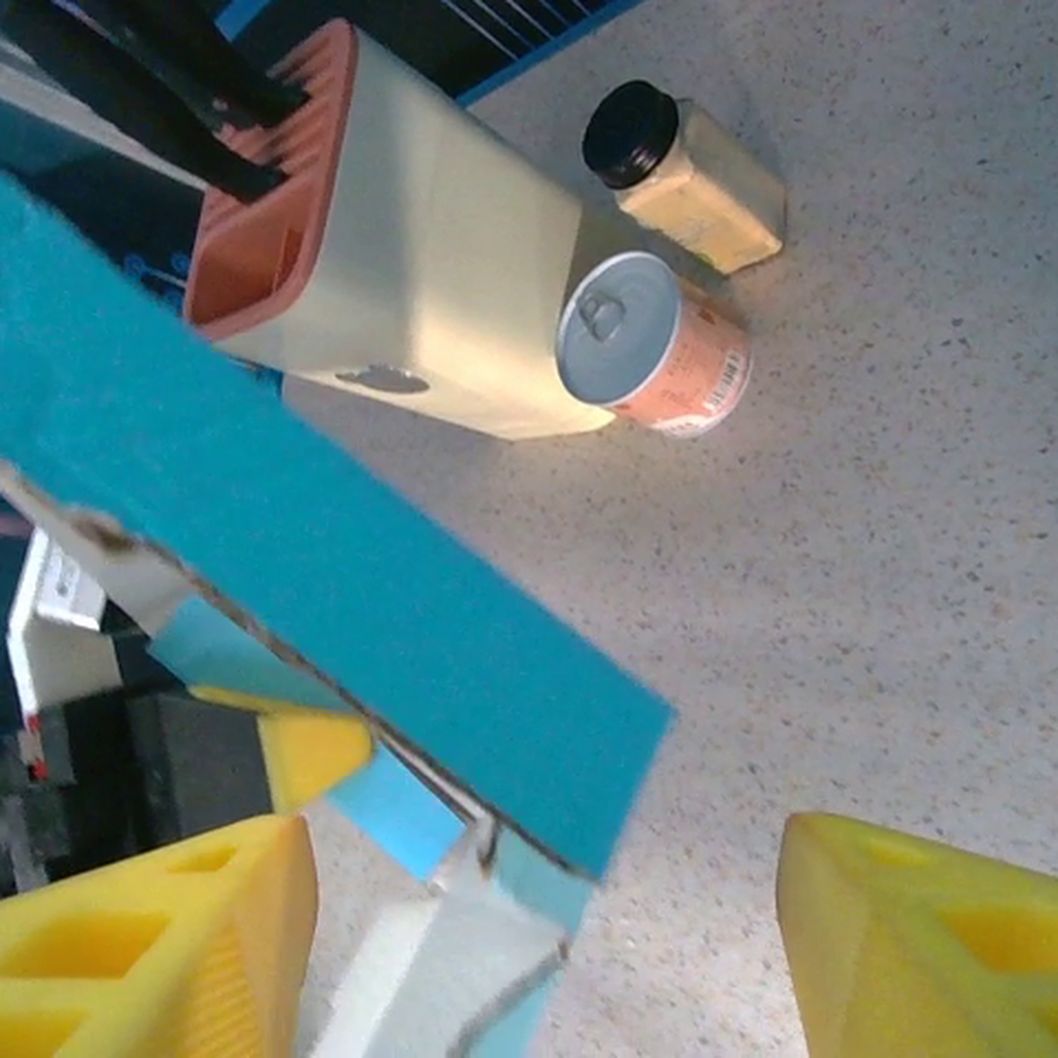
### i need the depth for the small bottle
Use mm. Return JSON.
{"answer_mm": 362}

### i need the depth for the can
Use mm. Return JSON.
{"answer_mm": 389}

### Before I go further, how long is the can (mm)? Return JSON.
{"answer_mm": 97}

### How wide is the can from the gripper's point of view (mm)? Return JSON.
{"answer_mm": 65}

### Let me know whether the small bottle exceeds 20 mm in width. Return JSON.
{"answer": true}

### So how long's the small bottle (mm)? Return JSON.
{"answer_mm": 109}

